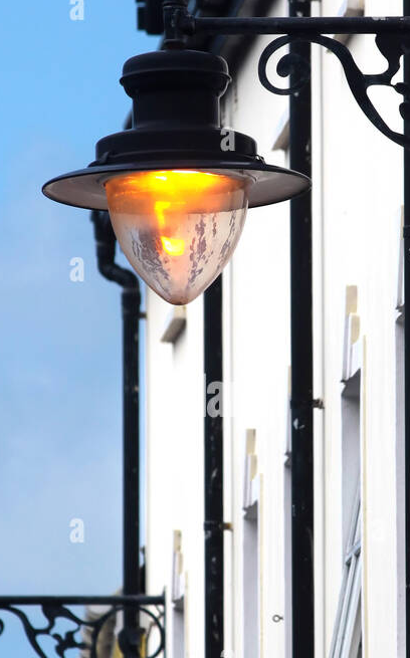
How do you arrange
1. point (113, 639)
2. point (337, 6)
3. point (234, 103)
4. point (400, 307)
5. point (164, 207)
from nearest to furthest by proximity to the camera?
point (164, 207), point (400, 307), point (337, 6), point (234, 103), point (113, 639)

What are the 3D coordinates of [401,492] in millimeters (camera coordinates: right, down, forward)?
(831, 692, 11850)

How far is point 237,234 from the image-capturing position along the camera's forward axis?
7.63m

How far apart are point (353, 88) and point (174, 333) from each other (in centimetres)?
1395

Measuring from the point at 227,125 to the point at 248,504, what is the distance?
273cm

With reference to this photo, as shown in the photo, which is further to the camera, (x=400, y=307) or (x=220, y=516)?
(x=220, y=516)

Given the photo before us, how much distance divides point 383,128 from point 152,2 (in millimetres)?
15194

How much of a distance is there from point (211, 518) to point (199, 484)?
17.8 feet

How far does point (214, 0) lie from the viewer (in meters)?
18.0

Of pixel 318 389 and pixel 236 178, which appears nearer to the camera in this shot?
pixel 236 178

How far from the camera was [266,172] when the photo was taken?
761 centimetres

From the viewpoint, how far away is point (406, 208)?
929cm

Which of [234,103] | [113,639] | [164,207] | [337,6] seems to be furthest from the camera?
[113,639]

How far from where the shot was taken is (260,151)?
1657 centimetres

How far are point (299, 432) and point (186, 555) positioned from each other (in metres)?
9.06

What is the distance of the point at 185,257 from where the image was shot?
7.54 metres

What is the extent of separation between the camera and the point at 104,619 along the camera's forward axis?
669 inches

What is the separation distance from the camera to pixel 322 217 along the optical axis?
568 inches

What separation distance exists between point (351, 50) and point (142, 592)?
9.23 meters

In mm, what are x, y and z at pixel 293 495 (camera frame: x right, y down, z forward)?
(390, 731, 12290)

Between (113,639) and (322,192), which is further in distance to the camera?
(113,639)

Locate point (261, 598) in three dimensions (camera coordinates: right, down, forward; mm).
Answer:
(336, 1594, 16570)

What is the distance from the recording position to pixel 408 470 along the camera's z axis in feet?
29.2
